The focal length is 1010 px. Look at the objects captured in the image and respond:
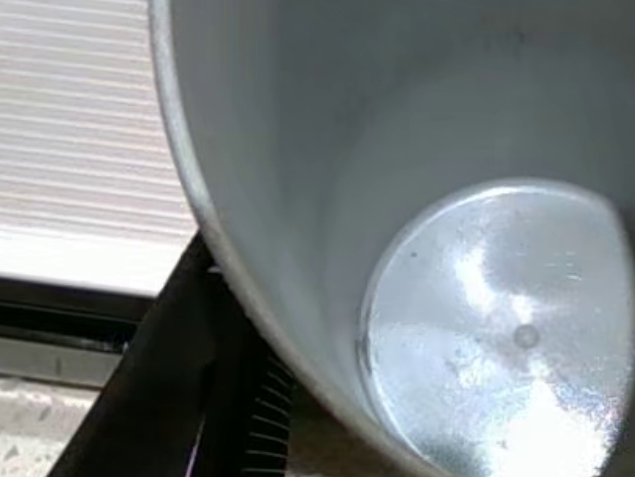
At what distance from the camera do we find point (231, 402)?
3.58 inches

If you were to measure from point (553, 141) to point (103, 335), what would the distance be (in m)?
0.170

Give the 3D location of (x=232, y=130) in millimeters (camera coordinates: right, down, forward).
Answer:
(-6, -8, 81)

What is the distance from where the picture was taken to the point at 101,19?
1.064ft

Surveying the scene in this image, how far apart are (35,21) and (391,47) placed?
226 millimetres

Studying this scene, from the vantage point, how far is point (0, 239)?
11.60 inches

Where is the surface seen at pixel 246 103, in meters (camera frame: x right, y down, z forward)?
(-0.006, -0.011, 0.087)

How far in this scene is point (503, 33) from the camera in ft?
0.431

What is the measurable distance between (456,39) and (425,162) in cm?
2.6

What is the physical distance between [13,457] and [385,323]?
214 millimetres

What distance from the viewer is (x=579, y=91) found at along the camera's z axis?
0.460ft

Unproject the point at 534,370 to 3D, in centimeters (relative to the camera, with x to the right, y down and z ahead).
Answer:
(3.4, 2.0, 15.2)

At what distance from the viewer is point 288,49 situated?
100 mm

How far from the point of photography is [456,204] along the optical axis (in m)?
0.164

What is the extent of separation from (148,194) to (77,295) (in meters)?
0.035

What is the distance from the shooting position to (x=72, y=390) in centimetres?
34.4

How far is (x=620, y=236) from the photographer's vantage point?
15.7 cm
